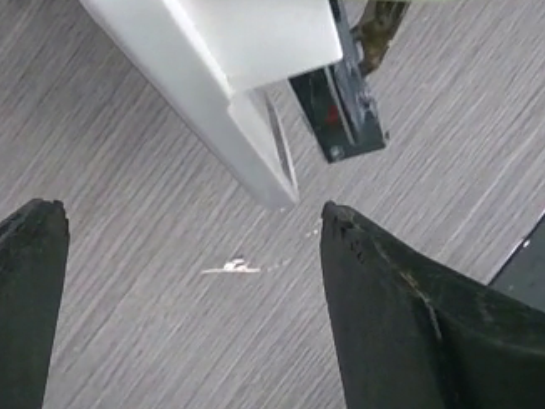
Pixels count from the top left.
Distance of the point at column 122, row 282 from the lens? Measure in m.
That's 0.260 m.
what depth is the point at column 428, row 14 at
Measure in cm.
That's 25.8 cm.
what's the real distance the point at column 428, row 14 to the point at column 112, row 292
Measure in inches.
Approximately 6.5 in.
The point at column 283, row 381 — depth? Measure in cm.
Somewhere near 29.2 cm.
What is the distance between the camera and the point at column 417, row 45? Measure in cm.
About 26.1 cm.
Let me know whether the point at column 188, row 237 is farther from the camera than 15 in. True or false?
false
